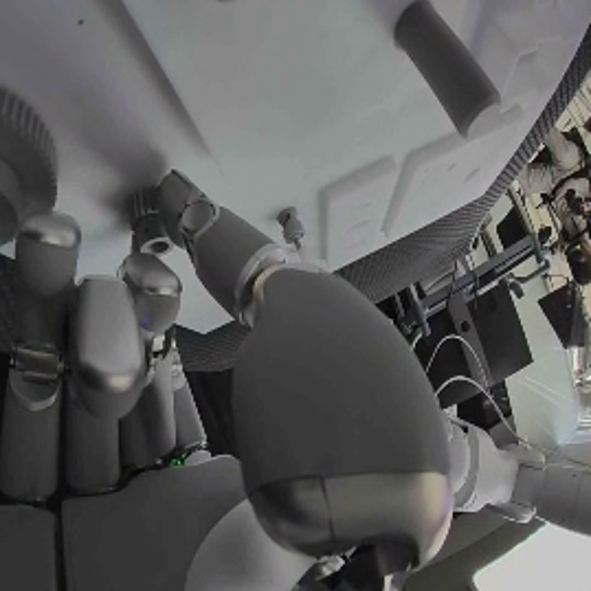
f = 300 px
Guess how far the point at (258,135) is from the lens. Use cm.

10.6

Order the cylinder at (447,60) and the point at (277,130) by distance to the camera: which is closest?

cylinder at (447,60)

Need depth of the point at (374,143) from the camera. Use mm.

158

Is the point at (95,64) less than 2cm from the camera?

no

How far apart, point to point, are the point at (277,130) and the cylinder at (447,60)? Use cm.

6.4

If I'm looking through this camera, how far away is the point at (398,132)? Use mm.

157

